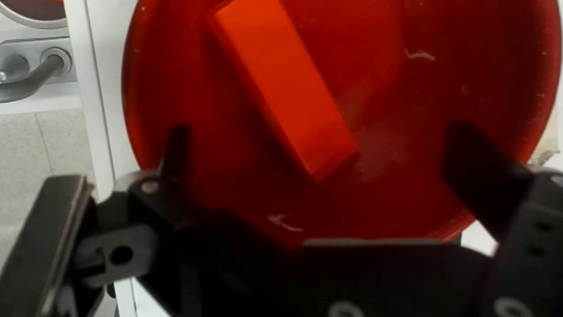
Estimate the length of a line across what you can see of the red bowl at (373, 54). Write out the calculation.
True size ≈ 14.8 cm
Endpoints: (125, 54), (560, 54)
Apparent size = 560 − 125 = 435 px
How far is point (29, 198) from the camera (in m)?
1.15
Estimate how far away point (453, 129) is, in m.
0.15
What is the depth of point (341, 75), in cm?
20.6
